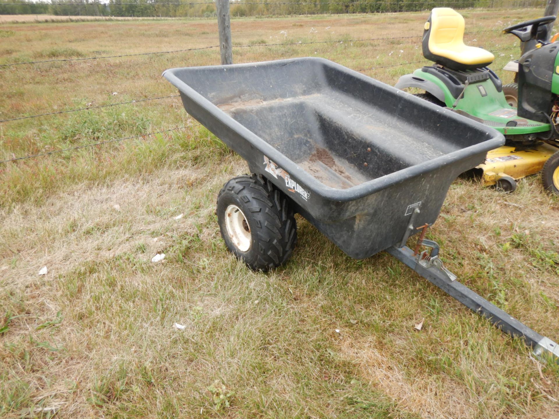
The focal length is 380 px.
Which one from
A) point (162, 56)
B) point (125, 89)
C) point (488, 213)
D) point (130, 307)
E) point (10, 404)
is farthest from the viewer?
point (162, 56)

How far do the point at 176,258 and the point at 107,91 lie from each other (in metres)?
4.82

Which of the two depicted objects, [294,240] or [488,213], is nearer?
[294,240]

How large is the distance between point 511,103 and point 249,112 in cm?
302

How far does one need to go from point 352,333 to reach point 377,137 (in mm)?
1303

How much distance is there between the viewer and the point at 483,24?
13.4 m

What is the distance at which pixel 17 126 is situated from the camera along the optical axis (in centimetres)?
454

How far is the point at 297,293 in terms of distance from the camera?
2.15m

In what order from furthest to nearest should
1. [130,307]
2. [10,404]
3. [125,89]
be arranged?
[125,89] > [130,307] > [10,404]

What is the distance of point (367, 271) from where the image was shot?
2270 mm

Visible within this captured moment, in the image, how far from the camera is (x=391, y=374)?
1727mm

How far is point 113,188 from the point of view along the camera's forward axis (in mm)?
3084

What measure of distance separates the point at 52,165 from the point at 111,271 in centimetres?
152

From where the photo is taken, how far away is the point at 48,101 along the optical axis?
518 cm

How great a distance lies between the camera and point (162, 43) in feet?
32.0

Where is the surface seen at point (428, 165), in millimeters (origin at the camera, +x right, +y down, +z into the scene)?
(616, -182, 1559)

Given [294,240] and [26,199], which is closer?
[294,240]

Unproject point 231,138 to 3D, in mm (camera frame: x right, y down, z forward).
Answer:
(-264, -388, 2061)

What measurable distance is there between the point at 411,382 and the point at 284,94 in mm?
2259

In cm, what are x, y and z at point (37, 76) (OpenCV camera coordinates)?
(-426, -234, 662)

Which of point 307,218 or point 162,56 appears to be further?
point 162,56

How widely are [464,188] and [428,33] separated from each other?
144 centimetres

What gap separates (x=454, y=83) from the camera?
326 centimetres
